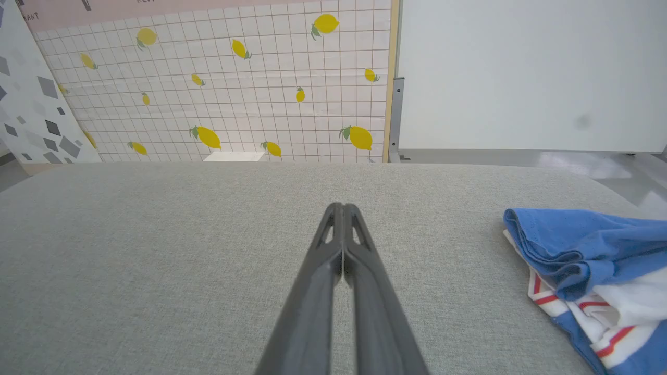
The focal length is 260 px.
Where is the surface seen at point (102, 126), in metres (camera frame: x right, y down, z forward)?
(-0.935, -0.244, 1.009)

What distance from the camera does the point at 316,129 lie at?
92.2 centimetres

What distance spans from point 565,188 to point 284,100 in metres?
0.78

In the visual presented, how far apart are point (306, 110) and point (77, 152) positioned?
3.518ft

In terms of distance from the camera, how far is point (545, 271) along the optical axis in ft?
0.68

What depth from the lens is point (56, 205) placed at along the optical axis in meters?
0.36

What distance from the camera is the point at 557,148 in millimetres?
1041

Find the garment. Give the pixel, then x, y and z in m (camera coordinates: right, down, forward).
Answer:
(589,260), at (0.195, 0.056, 0.188)

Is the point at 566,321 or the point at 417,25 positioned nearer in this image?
the point at 566,321

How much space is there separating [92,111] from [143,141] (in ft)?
0.71

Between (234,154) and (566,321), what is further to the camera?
(234,154)

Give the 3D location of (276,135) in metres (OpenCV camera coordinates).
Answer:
(-0.210, -0.190, 0.949)

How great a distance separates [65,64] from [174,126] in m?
0.43

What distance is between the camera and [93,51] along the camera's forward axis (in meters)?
0.84

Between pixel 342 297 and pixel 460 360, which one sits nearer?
pixel 460 360

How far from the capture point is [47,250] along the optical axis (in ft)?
0.90

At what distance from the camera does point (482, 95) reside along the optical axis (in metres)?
0.96

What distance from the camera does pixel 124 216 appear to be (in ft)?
1.05
